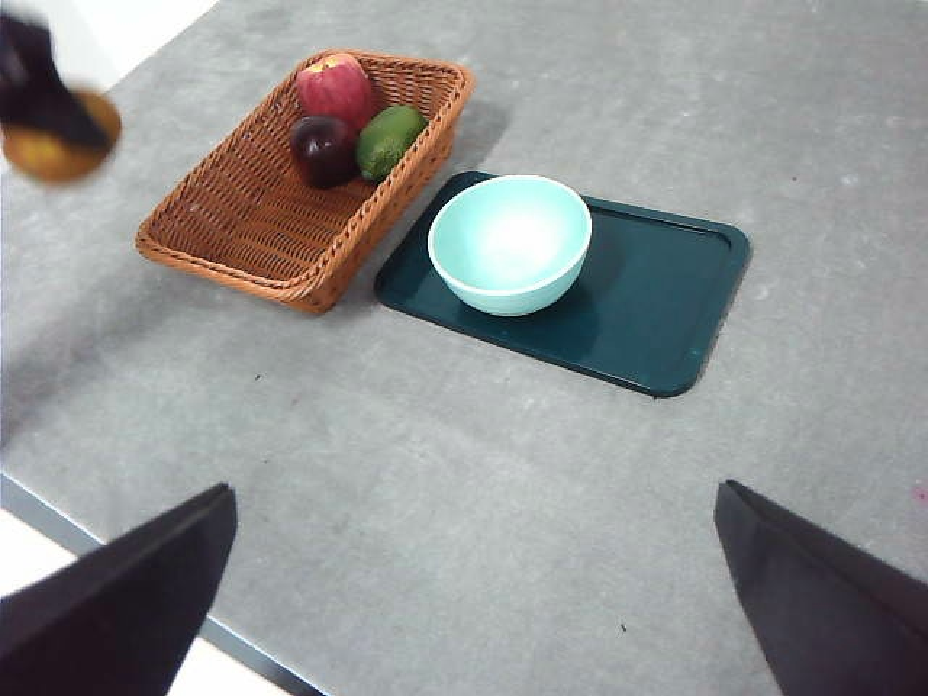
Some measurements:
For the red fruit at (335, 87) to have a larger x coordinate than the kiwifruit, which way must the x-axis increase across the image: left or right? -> right
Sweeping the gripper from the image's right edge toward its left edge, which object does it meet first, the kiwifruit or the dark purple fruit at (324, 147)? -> the dark purple fruit
